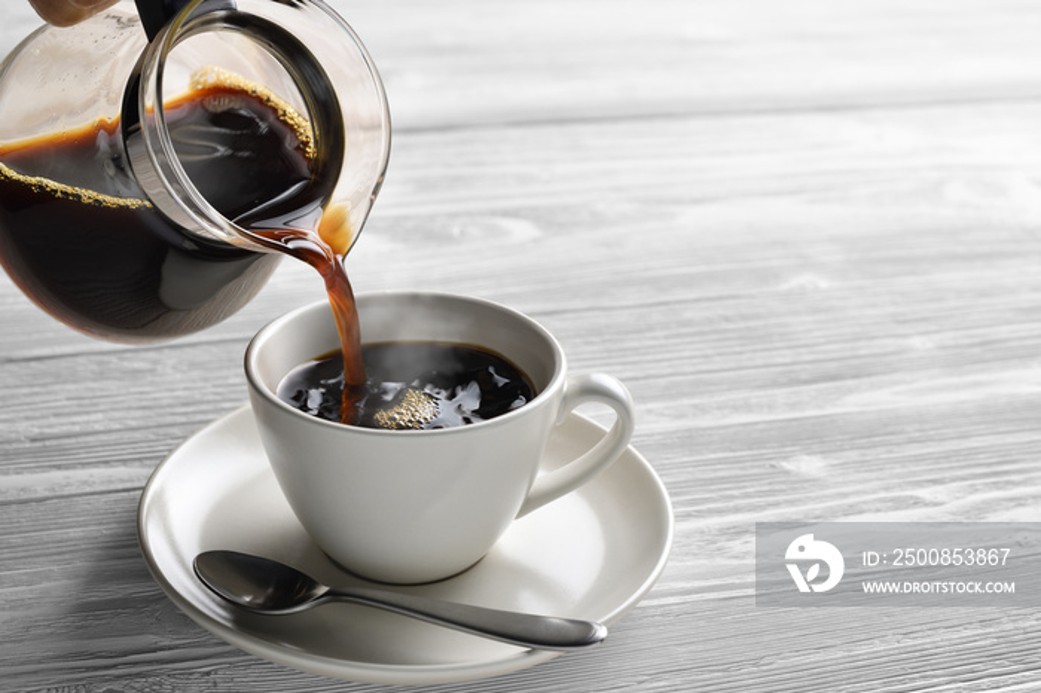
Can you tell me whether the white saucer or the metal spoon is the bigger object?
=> white saucer
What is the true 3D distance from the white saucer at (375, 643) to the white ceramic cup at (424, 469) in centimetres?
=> 5.0
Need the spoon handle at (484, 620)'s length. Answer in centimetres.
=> 7.5
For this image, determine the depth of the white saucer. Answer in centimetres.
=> 47.6
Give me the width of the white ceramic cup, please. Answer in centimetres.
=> 8.2
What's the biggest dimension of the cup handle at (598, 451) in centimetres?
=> 5.0
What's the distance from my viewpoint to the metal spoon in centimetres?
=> 48.2
